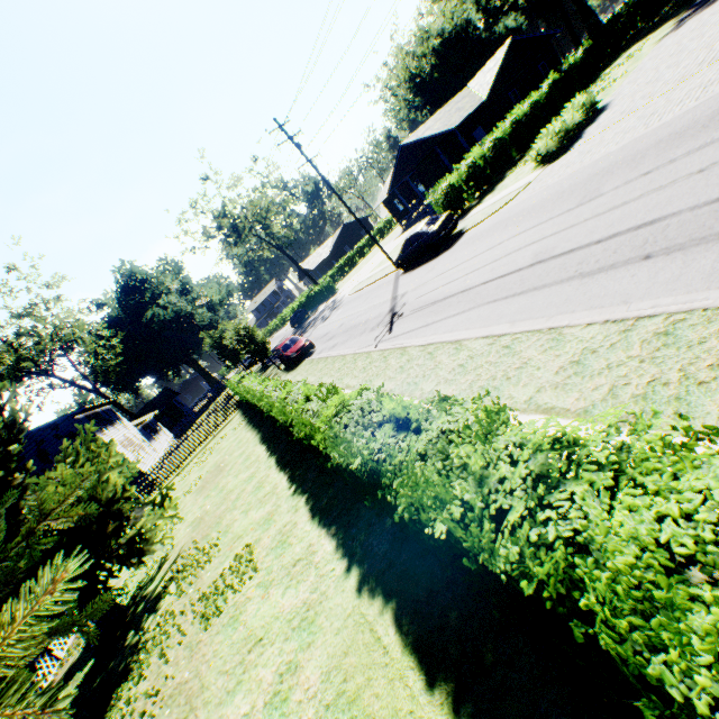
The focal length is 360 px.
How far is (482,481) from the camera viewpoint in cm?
265

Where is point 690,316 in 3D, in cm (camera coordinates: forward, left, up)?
(452, -416, 54)

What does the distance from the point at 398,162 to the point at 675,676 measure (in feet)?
126

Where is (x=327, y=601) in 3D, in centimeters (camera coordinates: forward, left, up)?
(541, 48, -364)

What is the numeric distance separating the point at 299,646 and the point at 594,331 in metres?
6.39

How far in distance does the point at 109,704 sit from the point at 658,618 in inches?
436

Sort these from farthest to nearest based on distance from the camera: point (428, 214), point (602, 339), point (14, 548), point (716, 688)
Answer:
point (428, 214) > point (602, 339) > point (14, 548) > point (716, 688)

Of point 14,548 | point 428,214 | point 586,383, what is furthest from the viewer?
point 428,214

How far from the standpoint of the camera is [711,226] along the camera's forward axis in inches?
223

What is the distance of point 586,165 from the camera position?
12.4m

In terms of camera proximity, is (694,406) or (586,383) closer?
(694,406)

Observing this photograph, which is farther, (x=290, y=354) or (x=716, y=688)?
(x=290, y=354)

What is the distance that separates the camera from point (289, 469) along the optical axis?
1073 centimetres

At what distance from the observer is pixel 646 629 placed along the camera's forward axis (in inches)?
59.4

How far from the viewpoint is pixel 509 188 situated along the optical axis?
18484 mm

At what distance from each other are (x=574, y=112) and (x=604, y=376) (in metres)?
18.9

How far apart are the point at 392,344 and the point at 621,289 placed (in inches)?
298

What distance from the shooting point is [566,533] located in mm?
1907

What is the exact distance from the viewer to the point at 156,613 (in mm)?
9578

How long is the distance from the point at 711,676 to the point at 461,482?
178 centimetres

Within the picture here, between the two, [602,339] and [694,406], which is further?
[602,339]

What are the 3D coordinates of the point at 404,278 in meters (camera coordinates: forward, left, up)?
(20.75, -2.63, 4.70)

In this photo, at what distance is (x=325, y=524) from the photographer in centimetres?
707
